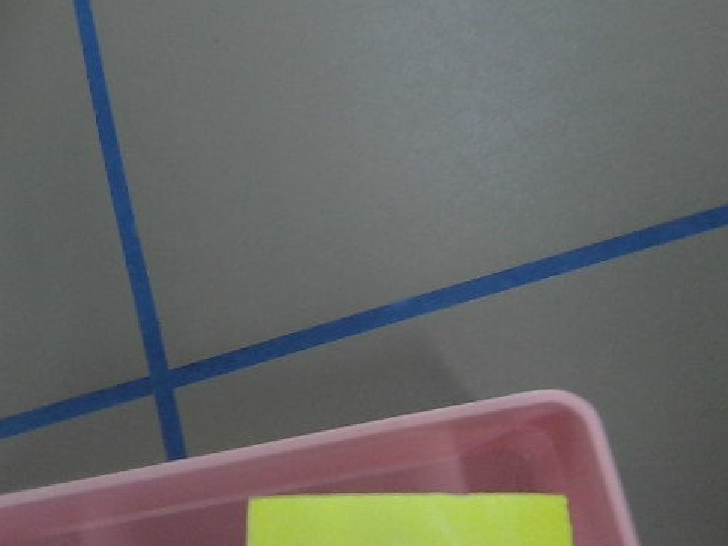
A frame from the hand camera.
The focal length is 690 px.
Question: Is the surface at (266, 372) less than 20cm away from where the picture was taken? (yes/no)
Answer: no

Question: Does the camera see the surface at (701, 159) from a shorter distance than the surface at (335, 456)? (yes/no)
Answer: no

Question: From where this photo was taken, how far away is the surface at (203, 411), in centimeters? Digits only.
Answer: 33.0

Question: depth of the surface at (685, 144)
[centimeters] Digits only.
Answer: 34.8

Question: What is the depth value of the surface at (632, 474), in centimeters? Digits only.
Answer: 30.6

